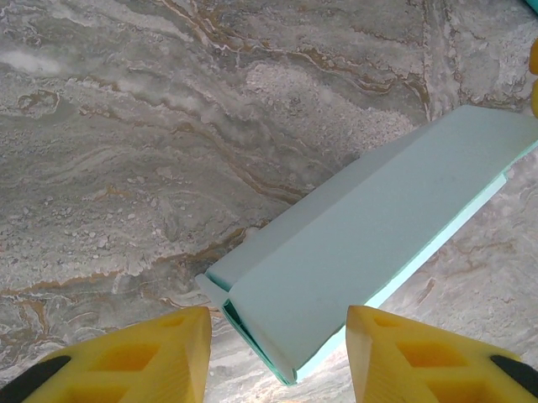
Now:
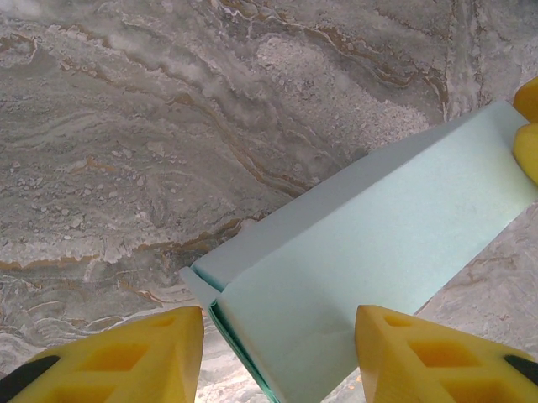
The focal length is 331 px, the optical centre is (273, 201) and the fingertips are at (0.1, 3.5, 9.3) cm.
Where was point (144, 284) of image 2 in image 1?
[164, 292]
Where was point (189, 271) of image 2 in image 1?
[203, 277]
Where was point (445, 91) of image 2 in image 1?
[425, 93]
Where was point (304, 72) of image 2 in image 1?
[290, 91]
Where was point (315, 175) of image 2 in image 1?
[309, 182]
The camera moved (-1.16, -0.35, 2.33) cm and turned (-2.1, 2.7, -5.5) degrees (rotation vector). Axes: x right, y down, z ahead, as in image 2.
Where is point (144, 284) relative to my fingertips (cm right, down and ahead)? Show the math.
Match in image 1: (164, 292)
Lens distortion: small
Without the rotation = (164, 292) rotated by (2.1, -2.7, 5.5) degrees = (140, 269)
Shift in y = 269 - 284 = -15 px
Pixels from centre = 269 - 201 = 68 px
Depth = (focal length * move down - pixels from centre * move ahead) / shift = (331 * (-0.35) - 68 * 2.33) / (-15) = (-115.85 - 158.44) / (-15) = -274.29 / (-15) = 18.3 cm
Right of the camera = (x - centre x) * depth / focal length = (144 - 273) * 18.3 / 331 = -7.1 cm
Down from the camera = (y - centre y) * depth / focal length = (284 - 201) * 18.3 / 331 = 4.6 cm
From the fingertips = (right, down, depth) - fingertips = (-7.1, 4.6, 18.3) - (0.1, 3.5, 9.3) = (-7.2, 1.1, 9.0) cm
Between the fingers? no
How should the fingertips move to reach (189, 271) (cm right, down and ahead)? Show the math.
Match in image 1: (203, 277)
Lens distortion: small
Without the rotation = (203, 277) rotated by (2.1, -2.7, 5.5) degrees = (181, 257)
Shift in y = 257 - 271 = -14 px
Pixels from centre = 257 - 201 = 56 px
Depth = (focal length * move down - pixels from centre * move ahead) / shift = (331 * (-0.35) - 56 * 2.33) / (-14) = (-115.85 - 130.48) / (-14) = -246.33 / (-14) = 17.6 cm
Right of the camera = (x - centre x) * depth / focal length = (189 - 273) * 17.6 / 331 = -4.5 cm
Down from the camera = (y - centre y) * depth / focal length = (271 - 201) * 17.6 / 331 = 3.7 cm
From the fingertips = (right, down, depth) - fingertips = (-4.5, 3.7, 17.6) - (0.1, 3.5, 9.3) = (-4.6, 0.2, 8.3) cm
Between the fingers? no
